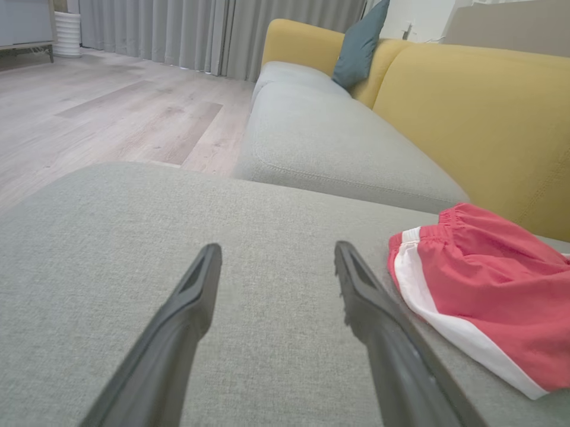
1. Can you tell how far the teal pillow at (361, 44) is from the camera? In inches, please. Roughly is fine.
The camera is 66 in from the teal pillow at (361, 44).
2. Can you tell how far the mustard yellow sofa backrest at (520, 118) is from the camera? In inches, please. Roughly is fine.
The camera is 26 in from the mustard yellow sofa backrest at (520, 118).
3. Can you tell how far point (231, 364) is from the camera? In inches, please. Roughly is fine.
The camera is 7 in from point (231, 364).
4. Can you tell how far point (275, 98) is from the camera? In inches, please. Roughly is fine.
The camera is 43 in from point (275, 98).
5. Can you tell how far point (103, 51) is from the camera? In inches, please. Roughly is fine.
The camera is 126 in from point (103, 51).
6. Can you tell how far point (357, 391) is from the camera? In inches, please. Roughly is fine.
The camera is 7 in from point (357, 391).
